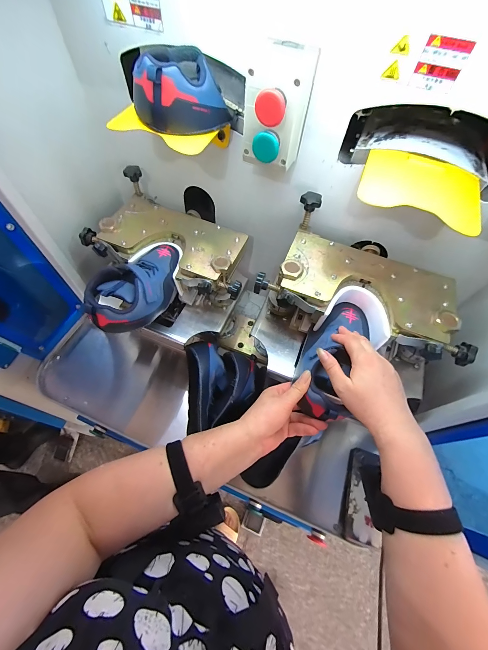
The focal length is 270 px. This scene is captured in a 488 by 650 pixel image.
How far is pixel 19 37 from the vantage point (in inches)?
15.01

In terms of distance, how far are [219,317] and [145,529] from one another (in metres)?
0.368

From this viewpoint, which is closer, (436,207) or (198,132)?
(436,207)

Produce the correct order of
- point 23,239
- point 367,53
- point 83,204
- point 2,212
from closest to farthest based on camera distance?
point 367,53
point 2,212
point 23,239
point 83,204

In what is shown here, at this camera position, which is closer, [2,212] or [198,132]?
[198,132]

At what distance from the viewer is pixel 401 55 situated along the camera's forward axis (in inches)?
12.27

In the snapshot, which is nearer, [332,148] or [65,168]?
[332,148]

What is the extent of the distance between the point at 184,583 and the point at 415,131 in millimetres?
678

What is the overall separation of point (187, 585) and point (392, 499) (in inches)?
9.47

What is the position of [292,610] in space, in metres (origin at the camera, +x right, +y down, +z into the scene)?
(0.187, 1.099, 1.032)

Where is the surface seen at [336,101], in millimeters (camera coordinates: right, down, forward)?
(127, -308, 369)

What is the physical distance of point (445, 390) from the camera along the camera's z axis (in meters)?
0.513

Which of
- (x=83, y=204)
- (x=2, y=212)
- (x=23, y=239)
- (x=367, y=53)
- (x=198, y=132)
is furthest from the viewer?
(x=83, y=204)

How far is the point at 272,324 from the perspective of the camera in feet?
1.693

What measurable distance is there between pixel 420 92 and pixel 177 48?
12.85 inches

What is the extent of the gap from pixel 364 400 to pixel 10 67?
664 millimetres

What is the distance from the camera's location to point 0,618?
0.600 ft

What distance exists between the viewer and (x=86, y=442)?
4.320 ft

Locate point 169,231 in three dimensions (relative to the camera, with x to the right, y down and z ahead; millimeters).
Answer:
(-153, -193, 552)

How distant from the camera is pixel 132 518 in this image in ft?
0.971

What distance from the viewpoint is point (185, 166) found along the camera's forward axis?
53.1 cm

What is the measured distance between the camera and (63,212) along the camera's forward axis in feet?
1.719

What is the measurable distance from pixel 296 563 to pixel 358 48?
1525 mm
